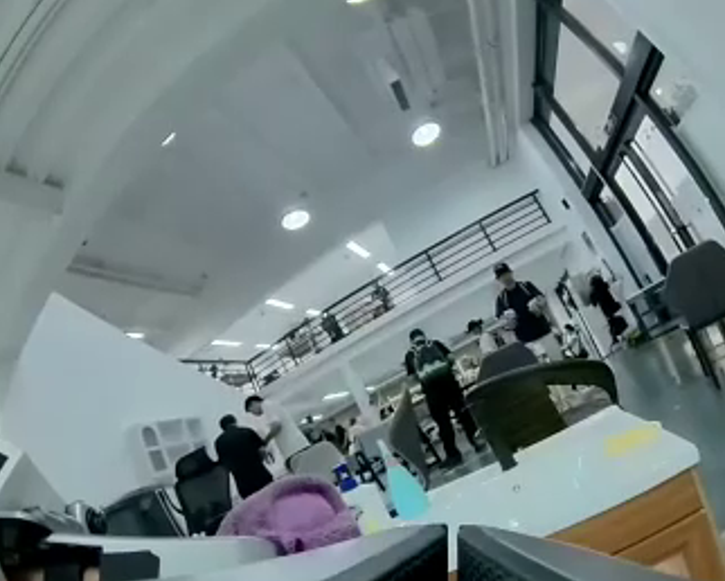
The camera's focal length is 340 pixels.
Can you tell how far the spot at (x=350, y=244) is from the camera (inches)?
The spot at (x=350, y=244) sits about 260.1 in away.
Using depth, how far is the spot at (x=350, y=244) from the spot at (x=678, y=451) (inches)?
Roughly 253.6 in in a straight line.
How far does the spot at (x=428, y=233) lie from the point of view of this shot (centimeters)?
I'd estimate 677.0 cm.
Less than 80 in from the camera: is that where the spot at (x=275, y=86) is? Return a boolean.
False
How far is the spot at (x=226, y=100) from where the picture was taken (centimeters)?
438.1 cm or so.
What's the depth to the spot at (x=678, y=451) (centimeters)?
Roughly 28.7 cm from the viewpoint.
